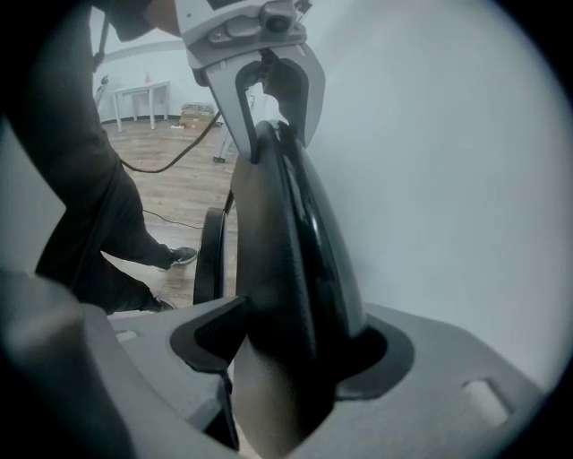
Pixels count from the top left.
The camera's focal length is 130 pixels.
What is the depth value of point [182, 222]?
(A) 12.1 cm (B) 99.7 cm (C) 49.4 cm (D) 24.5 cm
B
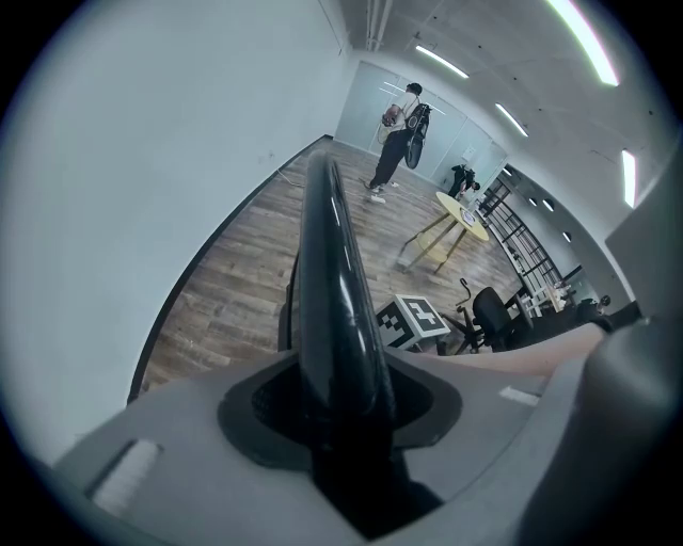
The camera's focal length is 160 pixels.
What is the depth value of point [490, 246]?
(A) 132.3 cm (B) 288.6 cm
B
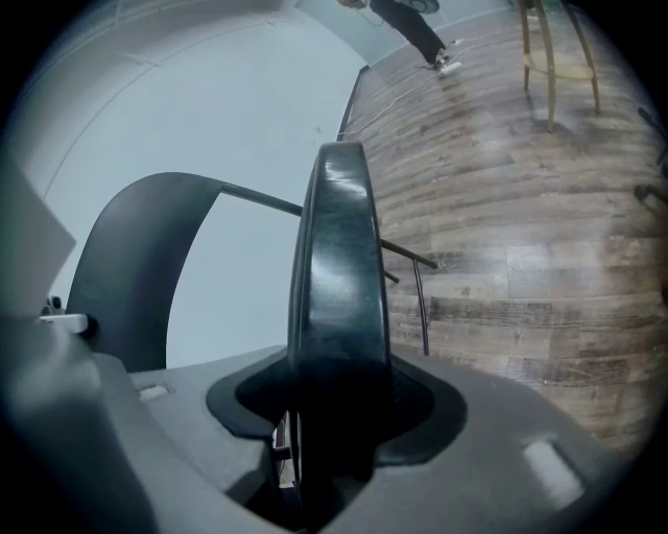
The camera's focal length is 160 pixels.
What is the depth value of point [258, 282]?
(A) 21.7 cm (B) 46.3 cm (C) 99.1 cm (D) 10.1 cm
C
